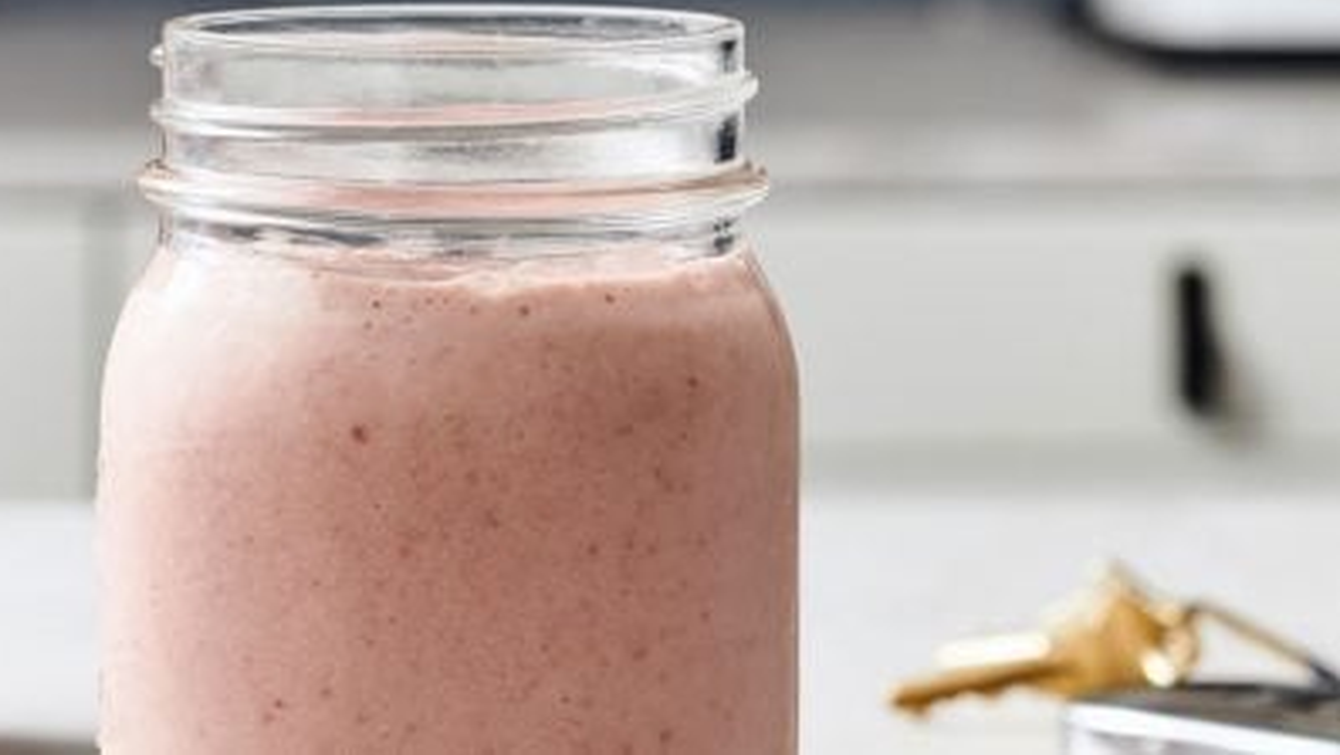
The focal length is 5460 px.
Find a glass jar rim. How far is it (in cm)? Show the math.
Position in the image: (455, 99)
Opposite edges: (157, 106), (752, 93)
Apparent span = √((752 − 157)² + (106 − 93)²) = 595 px
Actual span ≈ 7.1 cm
Distance = focal length × actual span / apparent span = 5460 × 7.1 / 595 = 65.2 cm
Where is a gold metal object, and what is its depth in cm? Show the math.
Position in the image: (1098, 648)
Opposite edges: (891, 695), (1331, 668)
Apparent span = √((1331 − 891)² + (695 − 668)²) = 441 px
Actual span ≈ 6.5 cm
Distance = focal length × actual span / apparent span = 5460 × 6.5 / 441 = 80.5 cm
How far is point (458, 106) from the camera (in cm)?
64.3
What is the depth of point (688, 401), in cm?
64.0
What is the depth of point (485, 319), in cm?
63.3
